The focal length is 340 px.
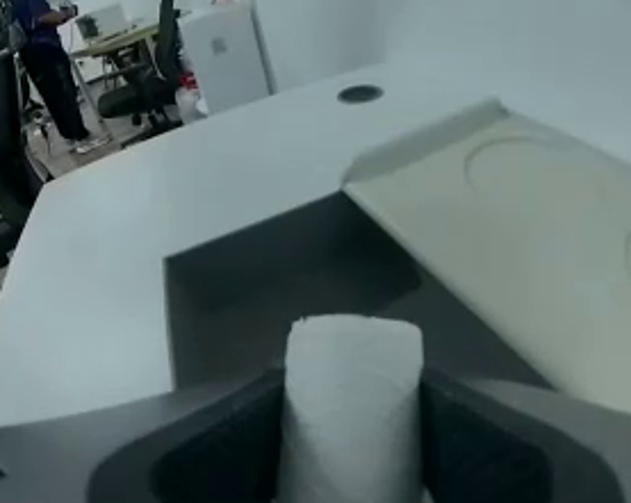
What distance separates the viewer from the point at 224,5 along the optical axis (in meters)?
1.031

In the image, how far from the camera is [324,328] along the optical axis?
0.309 feet

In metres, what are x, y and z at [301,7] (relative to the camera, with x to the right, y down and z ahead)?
(-0.045, -0.586, 0.710)

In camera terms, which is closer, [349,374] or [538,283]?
[349,374]

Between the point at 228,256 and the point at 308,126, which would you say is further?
the point at 308,126

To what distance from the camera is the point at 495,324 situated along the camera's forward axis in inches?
4.51

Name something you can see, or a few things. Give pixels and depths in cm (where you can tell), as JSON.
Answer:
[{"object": "upright white roll", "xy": [354, 403], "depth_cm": 8.5}, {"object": "standing person", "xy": [39, 35]}]

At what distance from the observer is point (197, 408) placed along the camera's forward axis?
0.073 meters

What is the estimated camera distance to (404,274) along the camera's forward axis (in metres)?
0.206

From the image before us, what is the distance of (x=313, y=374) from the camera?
0.293ft

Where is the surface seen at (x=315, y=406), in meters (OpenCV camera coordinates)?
(0.000, 0.040, 0.087)

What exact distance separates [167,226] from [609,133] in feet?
1.345

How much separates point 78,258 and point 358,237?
10.47 inches

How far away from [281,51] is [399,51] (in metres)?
0.661

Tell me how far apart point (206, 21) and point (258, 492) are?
1.343 metres

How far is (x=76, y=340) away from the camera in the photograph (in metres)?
0.230

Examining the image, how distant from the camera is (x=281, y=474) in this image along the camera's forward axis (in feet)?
0.291

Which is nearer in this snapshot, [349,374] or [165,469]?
[165,469]
